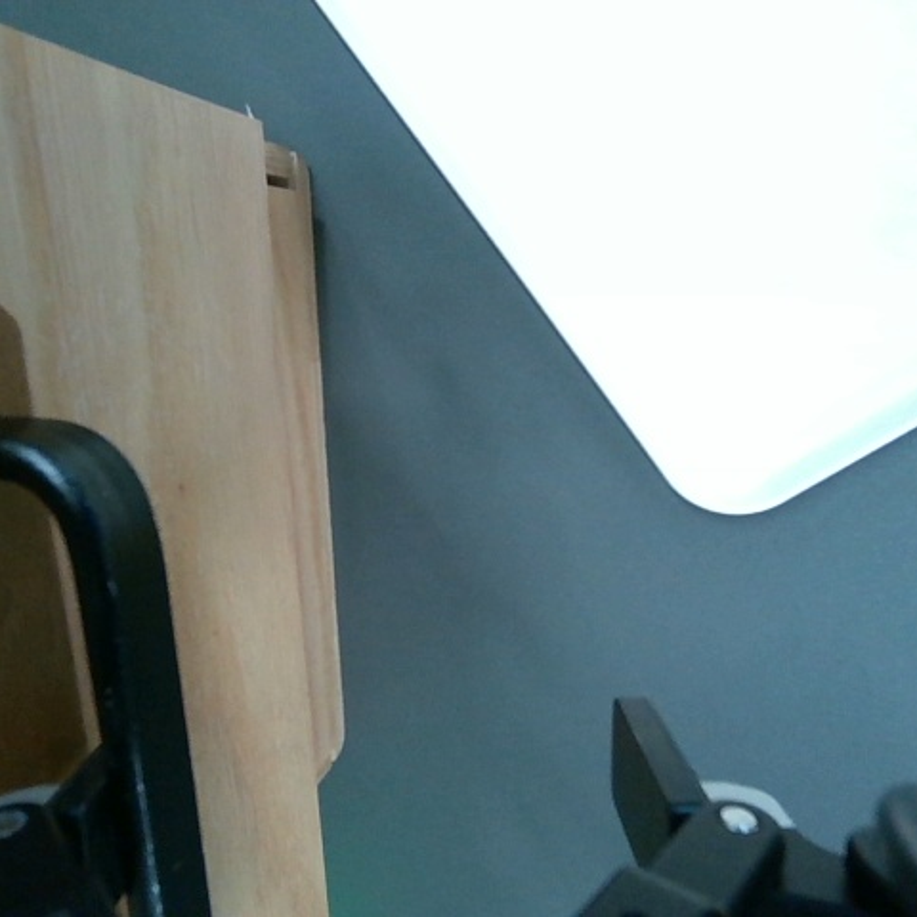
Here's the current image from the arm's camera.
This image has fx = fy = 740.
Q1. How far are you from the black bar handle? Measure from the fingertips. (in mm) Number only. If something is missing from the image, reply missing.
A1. 64

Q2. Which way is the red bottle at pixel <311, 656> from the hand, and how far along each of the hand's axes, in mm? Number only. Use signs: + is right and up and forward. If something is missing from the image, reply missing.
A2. missing

